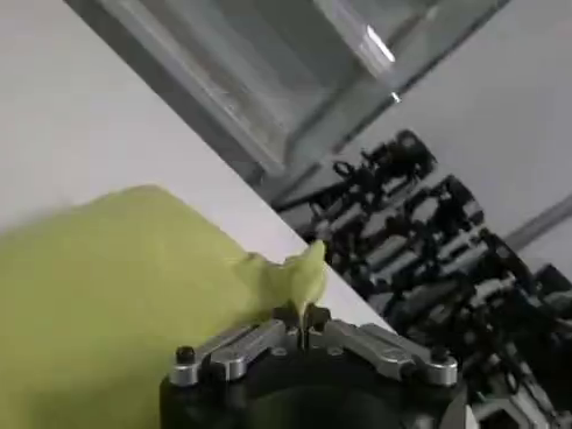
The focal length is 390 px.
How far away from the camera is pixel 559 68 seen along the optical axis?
58.94 inches

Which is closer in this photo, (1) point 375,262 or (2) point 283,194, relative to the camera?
(2) point 283,194

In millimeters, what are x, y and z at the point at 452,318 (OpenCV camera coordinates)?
(603, 379, 1398)

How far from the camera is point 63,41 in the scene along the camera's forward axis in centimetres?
41.2

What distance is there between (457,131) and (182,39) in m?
1.125

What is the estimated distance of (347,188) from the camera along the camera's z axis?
127.0 centimetres

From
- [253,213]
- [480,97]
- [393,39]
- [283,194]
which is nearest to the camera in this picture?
[253,213]

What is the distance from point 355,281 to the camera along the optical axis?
51.02 inches

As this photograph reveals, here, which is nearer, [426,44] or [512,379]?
[426,44]

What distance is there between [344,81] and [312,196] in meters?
0.402

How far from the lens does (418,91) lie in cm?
151.7

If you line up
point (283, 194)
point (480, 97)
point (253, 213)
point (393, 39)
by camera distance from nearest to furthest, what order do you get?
point (253, 213) → point (283, 194) → point (393, 39) → point (480, 97)

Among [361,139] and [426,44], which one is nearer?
[426,44]

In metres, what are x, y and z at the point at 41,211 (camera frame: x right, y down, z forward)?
(-0.158, -0.002, 0.242)

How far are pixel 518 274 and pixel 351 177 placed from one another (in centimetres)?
63.0

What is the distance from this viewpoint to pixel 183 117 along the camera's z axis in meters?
1.301

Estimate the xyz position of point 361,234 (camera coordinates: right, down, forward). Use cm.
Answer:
(25.1, 6.8, 128.9)

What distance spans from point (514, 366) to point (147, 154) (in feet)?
4.689

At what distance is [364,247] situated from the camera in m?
1.276

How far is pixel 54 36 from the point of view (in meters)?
0.400

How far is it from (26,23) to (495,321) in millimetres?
1619

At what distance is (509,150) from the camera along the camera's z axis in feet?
5.366

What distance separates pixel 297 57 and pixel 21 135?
112.1 cm
